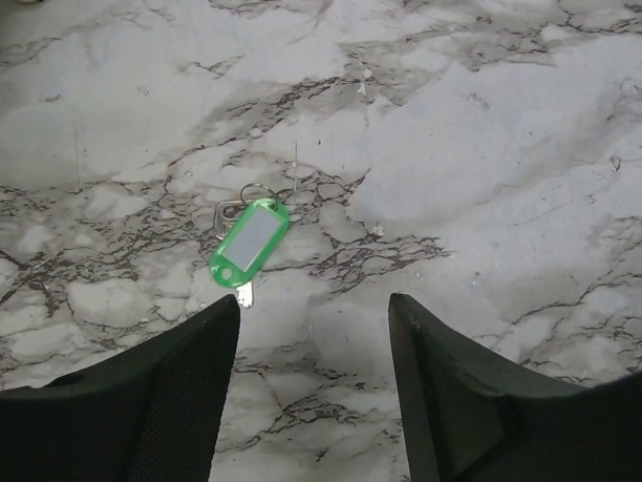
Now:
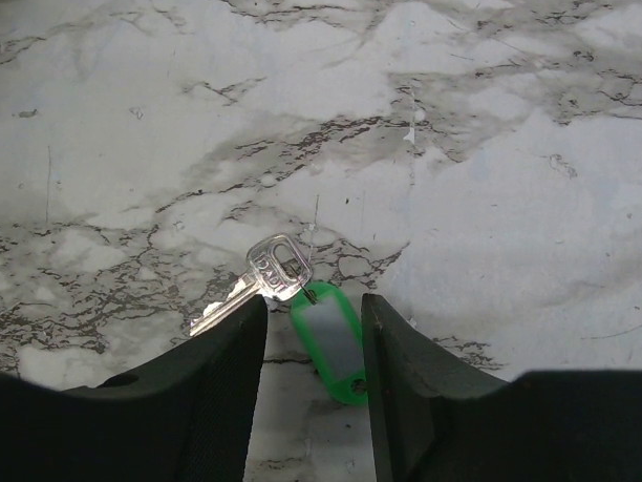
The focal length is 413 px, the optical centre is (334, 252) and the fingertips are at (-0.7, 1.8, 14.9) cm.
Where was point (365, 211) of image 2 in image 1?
[334, 148]
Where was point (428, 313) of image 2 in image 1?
[391, 219]
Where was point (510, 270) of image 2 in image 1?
[448, 181]
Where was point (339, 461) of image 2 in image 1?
[336, 339]
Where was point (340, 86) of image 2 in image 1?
[304, 57]
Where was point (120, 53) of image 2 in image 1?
[124, 44]
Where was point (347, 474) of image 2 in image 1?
[343, 348]
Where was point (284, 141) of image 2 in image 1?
[265, 101]
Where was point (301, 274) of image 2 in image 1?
[290, 201]
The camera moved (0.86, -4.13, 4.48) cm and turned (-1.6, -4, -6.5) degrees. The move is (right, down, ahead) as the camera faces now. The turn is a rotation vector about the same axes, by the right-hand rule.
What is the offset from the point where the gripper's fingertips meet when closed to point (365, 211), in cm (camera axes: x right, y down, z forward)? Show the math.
Match in image 1: (334, 148)
Lens distortion: small
Without the rotation = (334, 148) rotated by (1.6, 4, 6.5) degrees = (376, 138)
Parallax in y = 138 - 211 = -73 px
Pixels from centre = 138 - 252 = -114 px
Depth = (focal length * move down - pixels from centre * move ahead) / parallax = (413 * (-4.13) - (-114) * 4.48) / (-73) = (-1705.69 - (-510.72)) / (-73) = -1194.97 / (-73) = 16.4 cm
Right of the camera = (x - centre x) * depth / focal length = (365 - 334) * 16.4 / 413 = 1.2 cm
Down from the camera = (y - centre y) * depth / focal length = (211 - 252) * 16.4 / 413 = -1.6 cm
Offset = (right, down, depth) - fingertips = (1.2, -1.6, 16.4) - (-0.7, 1.8, 14.9) = (1.9, -3.4, 1.5) cm
Would the fingertips close on that exact spot? no
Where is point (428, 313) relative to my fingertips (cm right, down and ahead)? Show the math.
Match in image 1: (391, 219)
Lens distortion: small
Without the rotation = (391, 219) rotated by (1.6, 4, 6.5) degrees = (425, 215)
Parallax in y = 215 - 313 = -98 px
Pixels from centre = 215 - 252 = -37 px
Depth = (focal length * move down - pixels from centre * move ahead) / parallax = (413 * (-4.13) - (-37) * 4.48) / (-98) = (-1705.69 - (-165.76)) / (-98) = -1539.93 / (-98) = 15.7 cm
Right of the camera = (x - centre x) * depth / focal length = (428 - 334) * 15.7 / 413 = 3.6 cm
Down from the camera = (y - centre y) * depth / focal length = (313 - 252) * 15.7 / 413 = 2.3 cm
Offset = (right, down, depth) - fingertips = (3.6, 2.3, 15.7) - (-0.7, 1.8, 14.9) = (4.3, 0.5, 0.8) cm
Would the fingertips close on that exact spot? maybe
